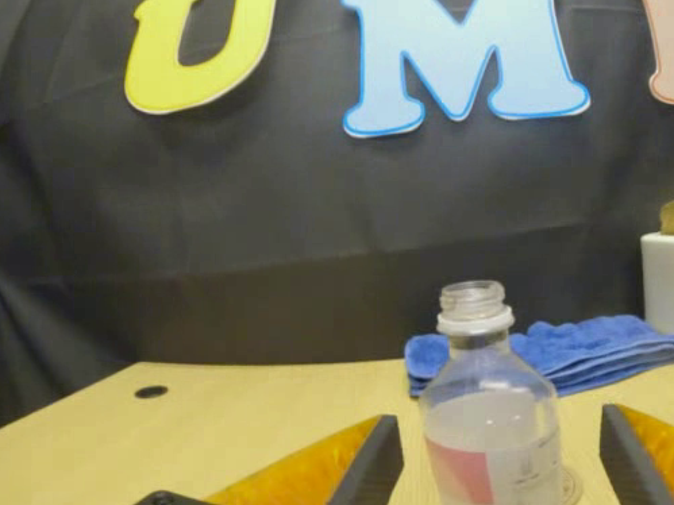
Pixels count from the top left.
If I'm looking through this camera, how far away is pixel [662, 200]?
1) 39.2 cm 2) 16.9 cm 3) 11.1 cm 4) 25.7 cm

1

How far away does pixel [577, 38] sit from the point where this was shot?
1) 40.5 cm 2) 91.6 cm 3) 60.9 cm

1

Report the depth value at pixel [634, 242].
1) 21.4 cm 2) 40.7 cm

2

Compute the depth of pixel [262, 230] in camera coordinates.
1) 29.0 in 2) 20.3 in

2

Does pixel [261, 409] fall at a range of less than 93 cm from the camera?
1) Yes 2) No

1

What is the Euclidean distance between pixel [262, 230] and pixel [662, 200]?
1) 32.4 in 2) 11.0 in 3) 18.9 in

3

